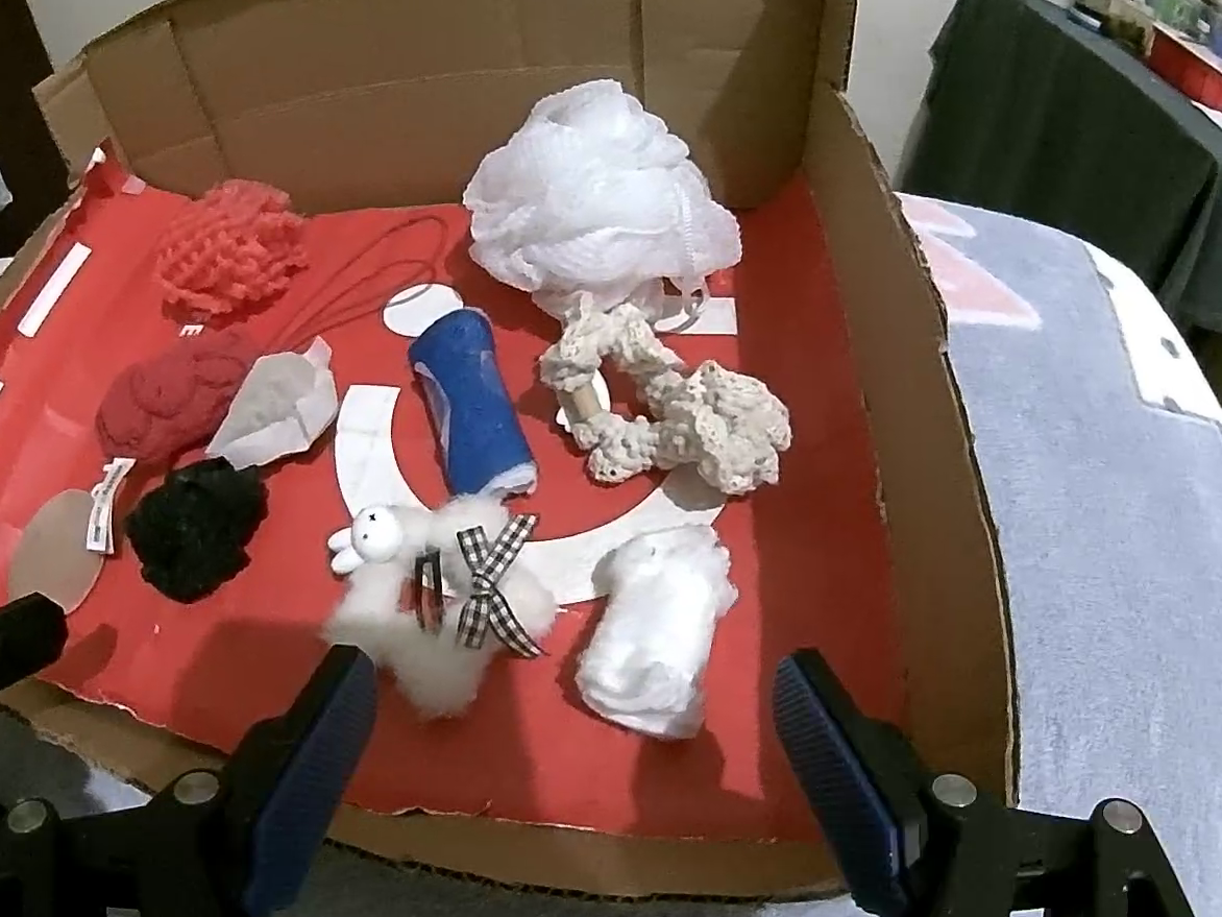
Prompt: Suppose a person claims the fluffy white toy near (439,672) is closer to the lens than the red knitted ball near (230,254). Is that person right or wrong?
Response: right

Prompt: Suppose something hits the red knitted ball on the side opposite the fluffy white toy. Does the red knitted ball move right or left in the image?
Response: right

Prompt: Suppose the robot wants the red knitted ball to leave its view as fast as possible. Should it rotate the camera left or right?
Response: right

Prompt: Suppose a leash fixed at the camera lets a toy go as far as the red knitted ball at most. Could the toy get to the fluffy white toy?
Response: yes

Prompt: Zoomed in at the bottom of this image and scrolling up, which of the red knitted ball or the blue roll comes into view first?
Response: the blue roll

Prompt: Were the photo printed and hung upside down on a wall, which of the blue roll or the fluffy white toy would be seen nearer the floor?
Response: the blue roll

